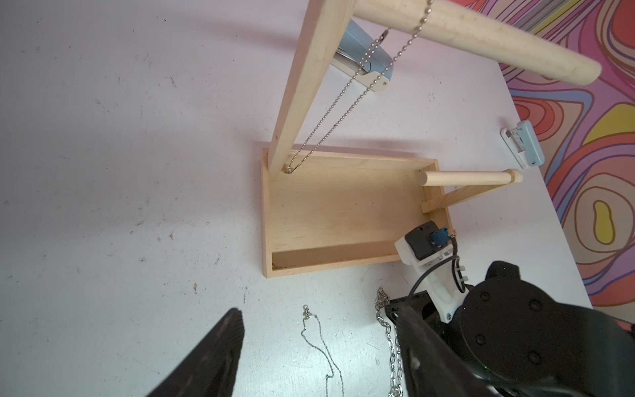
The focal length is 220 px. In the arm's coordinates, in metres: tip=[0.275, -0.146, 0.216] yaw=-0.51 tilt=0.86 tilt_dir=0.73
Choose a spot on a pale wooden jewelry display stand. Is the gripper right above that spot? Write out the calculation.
Pale wooden jewelry display stand: pixel (343, 213)
Where the gripper would land: (260, 291)
Offset right in the picture ≈ 0.116 m
Offset up in the picture ≈ 0.103 m
Picture right, in the arm's axes = (cos(yaw), sin(yaw)) = (cos(-0.51), sin(-0.51)) = (0.873, -0.488)
Picture up, in the arm's axes = (-sin(yaw), cos(yaw)) = (0.488, 0.873)
Move = offset right * picture right + offset up * picture up = 0.116 * (0.873, -0.488) + 0.103 * (0.488, 0.873) = (0.152, 0.033) m
New position = tip + move = (0.275, -0.146) + (0.152, 0.033) = (0.427, -0.113) m
Length of the move = sqrt(0.152^2 + 0.033^2) = 0.156 m
Lined up (within 0.02 m)? 0.156 >= 0.02, so no
